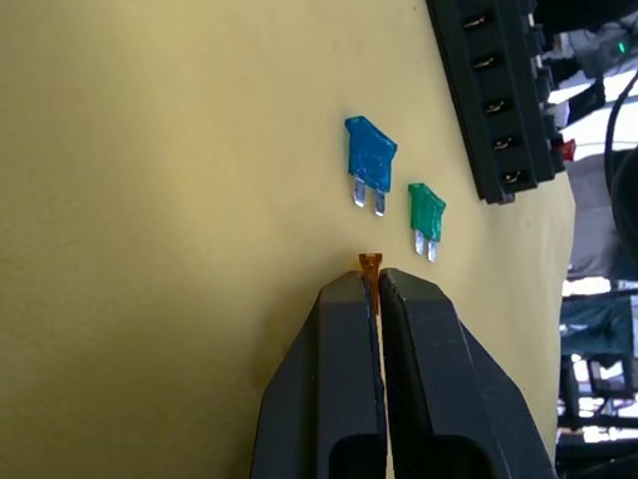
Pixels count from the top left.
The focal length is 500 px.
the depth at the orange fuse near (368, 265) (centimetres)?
Somewhere near 11.0 cm.
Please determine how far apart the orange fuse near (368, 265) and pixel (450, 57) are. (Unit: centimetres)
It comes to 11.9 cm.
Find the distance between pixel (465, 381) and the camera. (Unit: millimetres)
Its depth is about 63 mm.
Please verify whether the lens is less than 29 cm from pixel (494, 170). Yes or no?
yes
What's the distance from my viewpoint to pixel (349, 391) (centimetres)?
6.3 cm or so.
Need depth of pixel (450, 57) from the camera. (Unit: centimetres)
Roughly 19.2 cm.
